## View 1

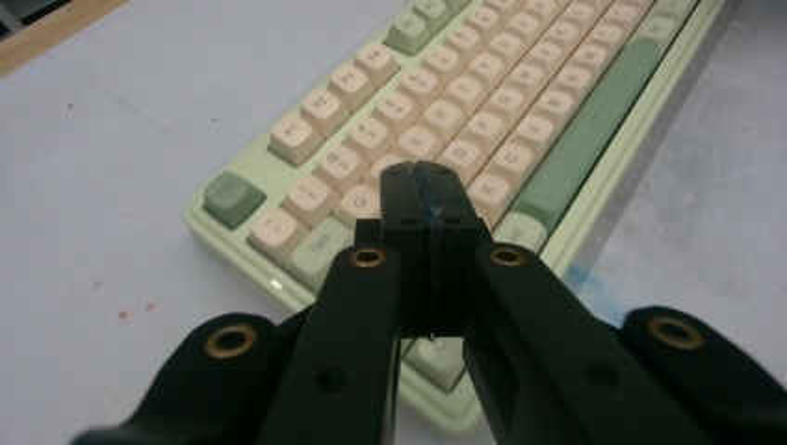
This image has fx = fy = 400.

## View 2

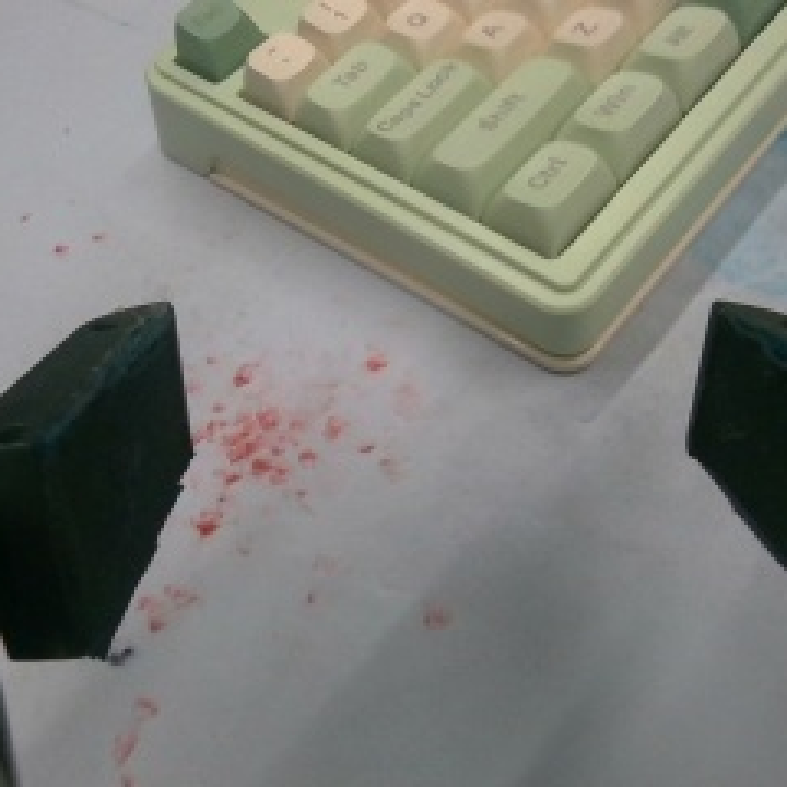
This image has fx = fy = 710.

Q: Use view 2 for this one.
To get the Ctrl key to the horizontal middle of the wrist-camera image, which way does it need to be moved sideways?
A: Left.
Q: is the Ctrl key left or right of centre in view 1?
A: Left.
